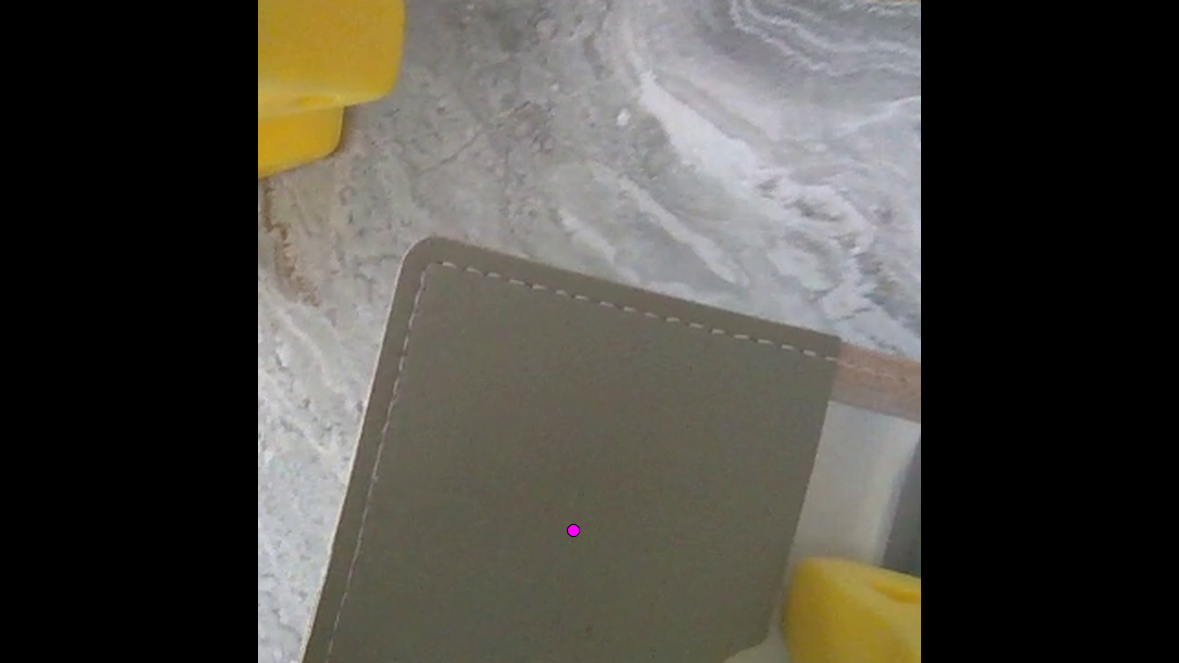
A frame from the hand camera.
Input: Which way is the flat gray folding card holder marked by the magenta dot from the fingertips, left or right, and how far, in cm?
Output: Around 1.1 centimeters to the right.
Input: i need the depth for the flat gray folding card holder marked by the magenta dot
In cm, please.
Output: It's roughly 9.2 centimeters from the lens.
